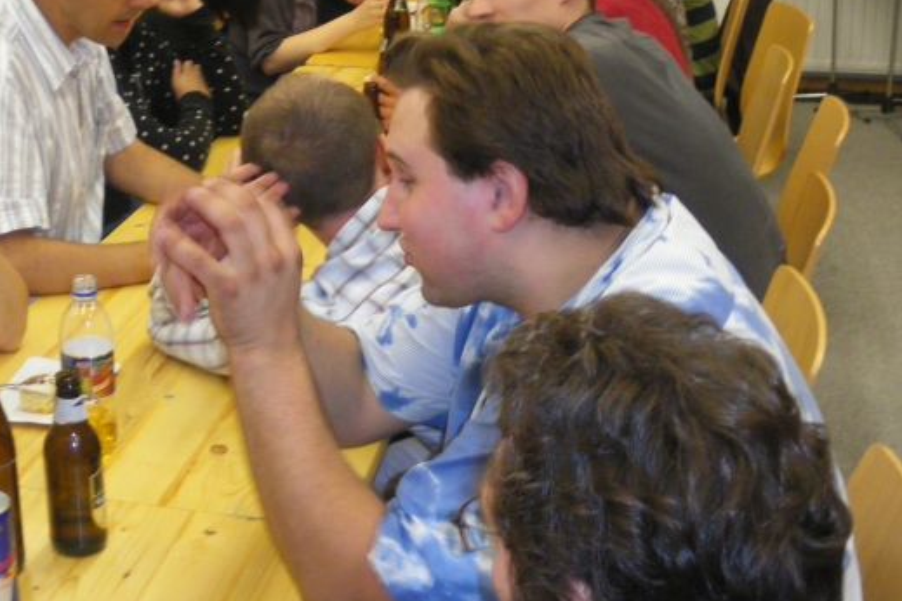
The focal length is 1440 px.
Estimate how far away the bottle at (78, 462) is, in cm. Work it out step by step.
Edge pixels: (66, 368), (80, 558)
Physical size ≈ 20.2 cm
Size in pixels = √((80 − 66)² + (558 − 368)²) = 191 px
Depth = focal length × physical size / size in pixels = 1440 × 20.2 / 191 = 152.3 cm
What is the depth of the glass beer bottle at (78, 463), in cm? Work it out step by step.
Edge pixels: (65, 369), (80, 558)
Physical size ≈ 20.2 cm
Size in pixels = √((80 − 65)² + (558 − 369)²) = 190 px
Depth = focal length × physical size / size in pixels = 1440 × 20.2 / 190 = 153.1 cm
